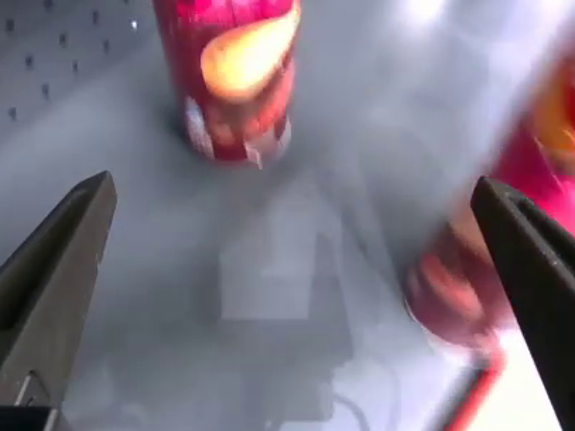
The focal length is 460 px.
Point column 191, row 390 sits 21.1 cm from the camera.
The photo places point column 534, row 263 at a depth of 10.0 cm.
Of the pair point column 550, row 44 and point column 216, row 389, the one farther out is point column 550, row 44.
